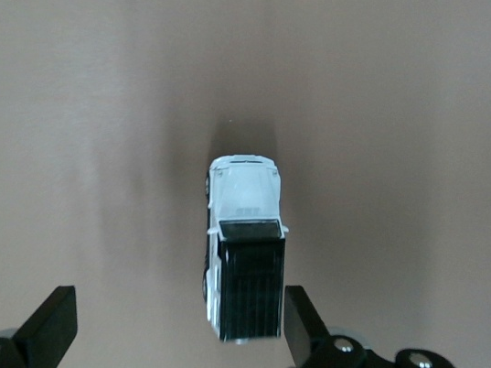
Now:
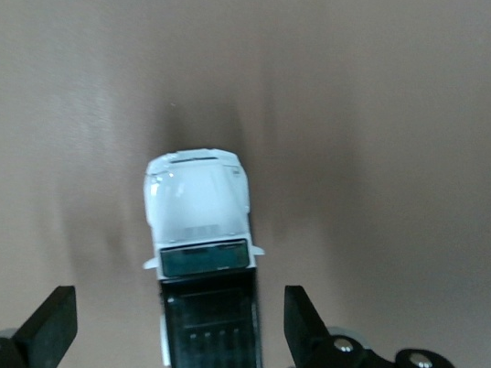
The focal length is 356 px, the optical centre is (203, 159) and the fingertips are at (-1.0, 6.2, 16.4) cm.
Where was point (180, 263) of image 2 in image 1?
[233, 231]
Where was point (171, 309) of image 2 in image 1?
[226, 261]
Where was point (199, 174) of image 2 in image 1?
[250, 172]
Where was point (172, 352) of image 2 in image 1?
[223, 289]
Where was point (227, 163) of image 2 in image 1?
[268, 166]
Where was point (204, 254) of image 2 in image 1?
[249, 227]
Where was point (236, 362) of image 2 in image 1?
[265, 300]
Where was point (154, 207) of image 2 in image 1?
[217, 191]
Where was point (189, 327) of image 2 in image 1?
[237, 274]
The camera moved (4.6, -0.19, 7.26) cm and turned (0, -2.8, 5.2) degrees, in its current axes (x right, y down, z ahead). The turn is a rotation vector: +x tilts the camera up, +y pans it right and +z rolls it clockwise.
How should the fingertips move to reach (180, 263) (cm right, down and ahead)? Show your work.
Match in image 1: (233, 231)
Lens distortion: small
Without the rotation = (233, 231) rotated by (0, 2.8, -5.2) degrees = (257, 228)
Shift in x = 257 - 180 = 77 px
Pixels from centre = 257 - 203 = 54 px
Depth = (focal length · move right - pixels from centre · move ahead) / shift = (356 · 4.6 - 54 · 7.26) / 77 = (1637.6 - 392.04) / 77 = 1245.56 / 77 = 16.2 cm
Right of the camera = (x - centre x) · depth / focal length = (180 - 203) · 16.2 / 356 = -1.0 cm
Down from the camera = (y - centre y) · depth / focal length = (263 - 159) · 16.2 / 356 = 4.7 cm
Offset = (right, down, depth) - fingertips = (-1.0, 4.7, 16.2) - (-1.0, 6.2, 16.4) = (0.0, -1.5, -0.2) cm
Between the fingers? maybe
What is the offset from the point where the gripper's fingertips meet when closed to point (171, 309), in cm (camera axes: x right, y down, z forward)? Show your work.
Match in image 1: (226, 261)
Lens distortion: small
Without the rotation = (226, 261) rotated by (0, 2.8, -5.2) degrees = (253, 258)
Shift in x = 253 - 171 = 82 px
Pixels from centre = 253 - 203 = 50 px
Depth = (focal length · move right - pixels from centre · move ahead) / shift = (356 · 4.6 - 50 · 7.26) / 82 = (1637.6 - 363) / 82 = 1274.6 / 82 = 15.5 cm
Right of the camera = (x - centre x) · depth / focal length = (171 - 203) · 15.5 / 356 = -1.4 cm
Down from the camera = (y - centre y) · depth / focal length = (309 - 159) · 15.5 / 356 = 6.5 cm
Offset = (right, down, depth) - fingertips = (-1.4, 6.5, 15.5) - (-1.0, 6.2, 16.4) = (-0.4, 0.3, -0.9) cm
Between the fingers? yes
